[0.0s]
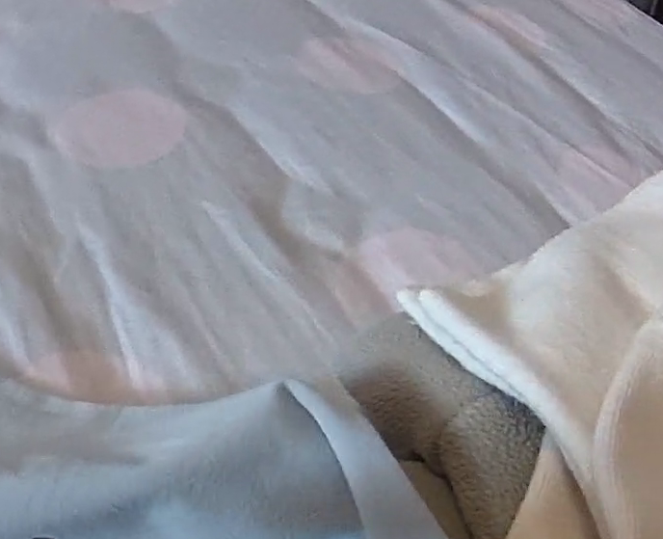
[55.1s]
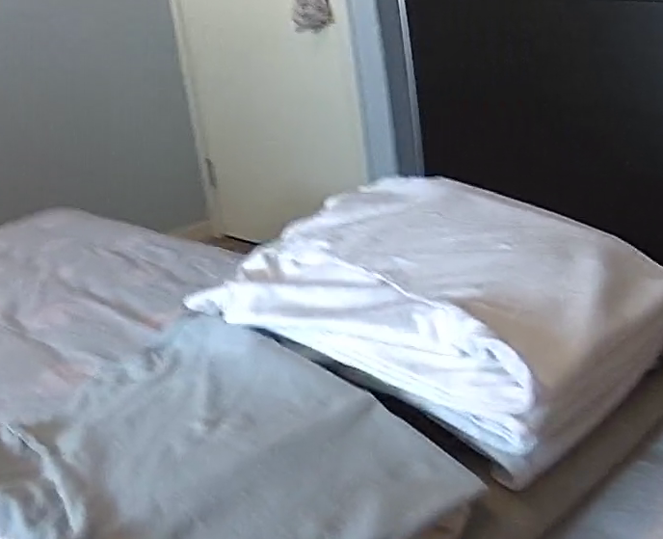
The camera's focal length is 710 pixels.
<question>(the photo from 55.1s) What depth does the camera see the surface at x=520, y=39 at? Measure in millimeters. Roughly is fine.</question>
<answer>about 1597 millimeters</answer>
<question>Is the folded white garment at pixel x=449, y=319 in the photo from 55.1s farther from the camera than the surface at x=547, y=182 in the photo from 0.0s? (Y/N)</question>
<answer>Y</answer>
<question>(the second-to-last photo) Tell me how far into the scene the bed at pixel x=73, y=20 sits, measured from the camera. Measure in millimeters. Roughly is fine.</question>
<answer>about 463 millimeters</answer>
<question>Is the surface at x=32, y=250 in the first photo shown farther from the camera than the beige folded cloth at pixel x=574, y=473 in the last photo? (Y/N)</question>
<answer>N</answer>
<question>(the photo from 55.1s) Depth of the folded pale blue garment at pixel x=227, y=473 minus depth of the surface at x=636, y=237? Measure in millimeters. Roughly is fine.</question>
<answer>about -1149 millimeters</answer>
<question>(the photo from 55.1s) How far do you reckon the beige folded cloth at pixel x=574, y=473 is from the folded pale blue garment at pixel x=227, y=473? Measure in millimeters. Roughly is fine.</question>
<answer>about 250 millimeters</answer>
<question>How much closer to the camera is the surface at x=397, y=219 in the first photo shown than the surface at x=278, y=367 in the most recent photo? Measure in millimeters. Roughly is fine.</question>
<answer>143 millimeters</answer>
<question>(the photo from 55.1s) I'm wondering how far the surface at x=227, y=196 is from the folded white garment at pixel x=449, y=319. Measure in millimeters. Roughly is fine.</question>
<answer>about 2225 millimeters</answer>
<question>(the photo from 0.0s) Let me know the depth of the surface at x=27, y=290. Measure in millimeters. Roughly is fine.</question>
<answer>about 285 millimeters</answer>
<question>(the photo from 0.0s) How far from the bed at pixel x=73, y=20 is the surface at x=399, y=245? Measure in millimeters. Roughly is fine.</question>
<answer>about 296 millimeters</answer>
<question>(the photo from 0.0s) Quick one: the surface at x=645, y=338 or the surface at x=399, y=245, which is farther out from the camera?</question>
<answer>the surface at x=399, y=245</answer>
